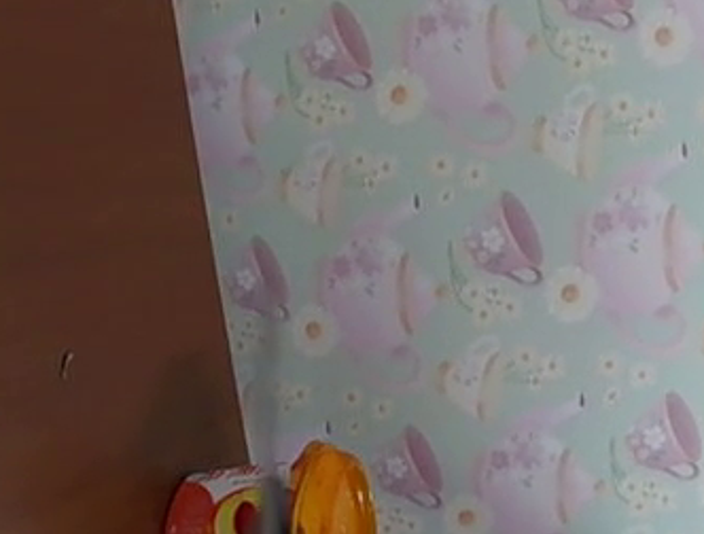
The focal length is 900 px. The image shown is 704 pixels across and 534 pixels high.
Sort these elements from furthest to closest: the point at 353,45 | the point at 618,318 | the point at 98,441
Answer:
the point at 353,45, the point at 618,318, the point at 98,441

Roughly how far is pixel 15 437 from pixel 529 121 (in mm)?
402

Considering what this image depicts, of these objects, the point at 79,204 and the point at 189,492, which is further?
the point at 189,492

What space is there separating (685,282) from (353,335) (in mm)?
254

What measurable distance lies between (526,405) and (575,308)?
8.0cm

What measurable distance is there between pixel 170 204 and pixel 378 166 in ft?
0.532

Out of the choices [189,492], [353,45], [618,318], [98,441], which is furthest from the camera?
[353,45]

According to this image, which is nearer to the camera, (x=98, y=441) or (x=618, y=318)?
(x=98, y=441)

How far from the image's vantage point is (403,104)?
2.142ft

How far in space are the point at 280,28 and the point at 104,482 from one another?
1.215 feet

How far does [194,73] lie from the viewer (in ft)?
2.311

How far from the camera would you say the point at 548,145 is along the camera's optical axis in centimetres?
62.2

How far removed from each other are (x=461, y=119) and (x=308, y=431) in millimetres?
270

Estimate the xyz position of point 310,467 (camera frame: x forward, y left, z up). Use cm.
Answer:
(51.9, 2.3, -11.8)

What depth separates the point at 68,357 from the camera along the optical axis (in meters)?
0.476

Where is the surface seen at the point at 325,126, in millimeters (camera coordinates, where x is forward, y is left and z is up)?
(675, 20, 106)

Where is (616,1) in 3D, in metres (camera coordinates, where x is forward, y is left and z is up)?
(0.591, -0.189, 0.181)

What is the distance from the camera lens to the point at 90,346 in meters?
0.496

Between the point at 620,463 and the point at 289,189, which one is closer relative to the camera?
the point at 620,463

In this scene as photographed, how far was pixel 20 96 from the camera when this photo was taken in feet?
1.520

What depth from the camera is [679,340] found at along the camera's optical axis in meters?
0.606

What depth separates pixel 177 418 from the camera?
56.7 cm

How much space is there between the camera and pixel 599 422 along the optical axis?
2.070ft
